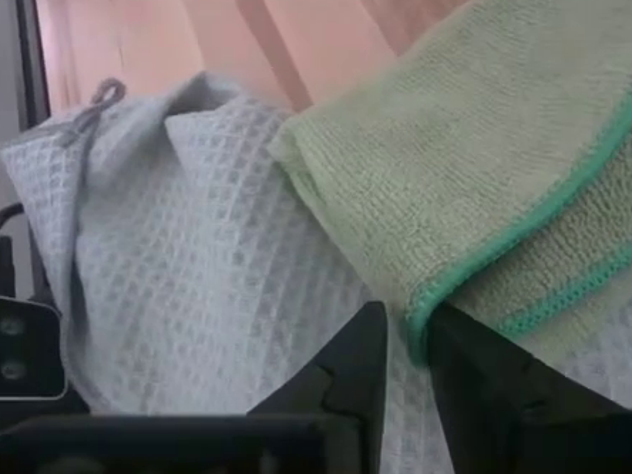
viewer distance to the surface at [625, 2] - 13.8 cm
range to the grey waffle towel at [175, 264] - 21.2 cm
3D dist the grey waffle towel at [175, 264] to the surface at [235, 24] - 13.5 cm
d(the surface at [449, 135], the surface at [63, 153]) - 16.9 cm
